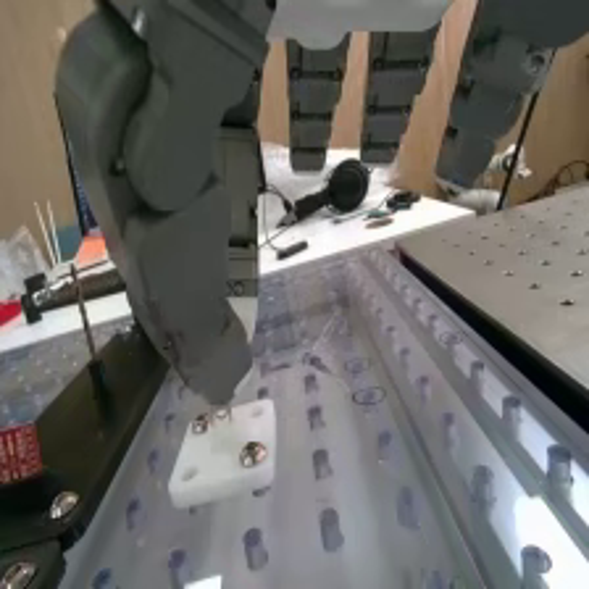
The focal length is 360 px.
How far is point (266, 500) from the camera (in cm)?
12.7
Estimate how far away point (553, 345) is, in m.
0.163
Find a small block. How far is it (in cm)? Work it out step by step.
Position in the image: (211, 461)
Opposite edges: (174, 464), (274, 442)
Size in pixels = √((274 − 174)² + (464 − 442)²) = 102 px
Physical size ≈ 4.1 cm
Depth = focal length × physical size / size in pixels = 360 × 4.1 / 102 = 14.5 cm
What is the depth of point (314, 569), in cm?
10.2
